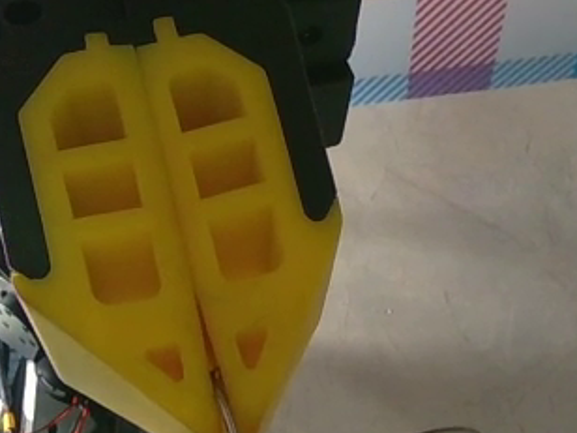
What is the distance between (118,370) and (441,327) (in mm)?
450

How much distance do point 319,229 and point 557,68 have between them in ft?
2.450

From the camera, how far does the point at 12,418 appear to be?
1.561ft

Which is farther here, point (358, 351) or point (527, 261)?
point (527, 261)

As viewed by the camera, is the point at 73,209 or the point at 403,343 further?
the point at 403,343

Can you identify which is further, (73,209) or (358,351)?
(358,351)

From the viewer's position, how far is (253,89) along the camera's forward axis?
4.63 inches

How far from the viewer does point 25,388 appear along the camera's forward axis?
1.627ft

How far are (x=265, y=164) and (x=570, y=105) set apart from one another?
2.119 ft

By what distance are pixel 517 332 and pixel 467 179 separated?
158 mm

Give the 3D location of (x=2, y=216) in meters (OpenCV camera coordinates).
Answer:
(-0.041, 0.000, 0.104)

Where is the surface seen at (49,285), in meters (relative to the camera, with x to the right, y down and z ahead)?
(-0.034, 0.010, 0.103)

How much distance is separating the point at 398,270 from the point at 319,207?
46.2 cm

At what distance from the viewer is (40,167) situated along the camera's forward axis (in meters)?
0.107

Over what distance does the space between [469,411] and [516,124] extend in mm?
301

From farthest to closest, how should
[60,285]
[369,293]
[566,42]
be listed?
[566,42]
[369,293]
[60,285]

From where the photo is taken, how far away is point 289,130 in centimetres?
11.6

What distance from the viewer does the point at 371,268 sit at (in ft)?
1.868

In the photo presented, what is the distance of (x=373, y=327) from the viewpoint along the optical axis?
0.532 metres

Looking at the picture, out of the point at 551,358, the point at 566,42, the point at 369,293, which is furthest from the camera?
the point at 566,42

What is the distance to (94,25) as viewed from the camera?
0.119 meters

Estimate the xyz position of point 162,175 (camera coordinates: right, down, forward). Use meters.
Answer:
(-0.019, -0.006, 0.111)

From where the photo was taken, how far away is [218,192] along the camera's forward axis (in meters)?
0.115
